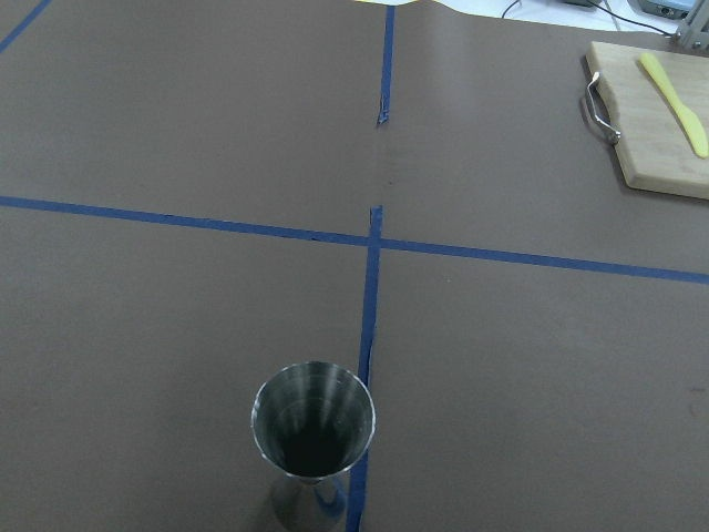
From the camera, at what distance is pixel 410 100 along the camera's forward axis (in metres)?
0.532

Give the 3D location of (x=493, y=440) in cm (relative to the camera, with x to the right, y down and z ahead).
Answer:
(8.5, 10.6, 31.8)

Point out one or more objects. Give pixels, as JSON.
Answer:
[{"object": "steel jigger", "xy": [311, 439]}]

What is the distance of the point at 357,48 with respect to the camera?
58.5 cm

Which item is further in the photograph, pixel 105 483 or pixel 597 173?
pixel 597 173

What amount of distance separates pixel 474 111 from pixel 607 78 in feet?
0.521

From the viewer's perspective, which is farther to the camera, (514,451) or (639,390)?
(639,390)

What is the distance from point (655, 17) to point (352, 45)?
26.48 inches

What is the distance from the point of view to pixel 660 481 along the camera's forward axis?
31.0cm

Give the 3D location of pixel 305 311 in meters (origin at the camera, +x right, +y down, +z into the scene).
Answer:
(-0.035, 0.031, 0.365)

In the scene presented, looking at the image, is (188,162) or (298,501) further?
(188,162)

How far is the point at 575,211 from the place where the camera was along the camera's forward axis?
1.478 feet

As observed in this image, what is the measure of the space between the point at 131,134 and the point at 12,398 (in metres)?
0.253

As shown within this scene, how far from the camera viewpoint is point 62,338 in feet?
1.108

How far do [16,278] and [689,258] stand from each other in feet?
1.710

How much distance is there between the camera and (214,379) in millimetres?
328

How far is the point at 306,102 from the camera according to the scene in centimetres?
51.6

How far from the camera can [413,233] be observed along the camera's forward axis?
419mm
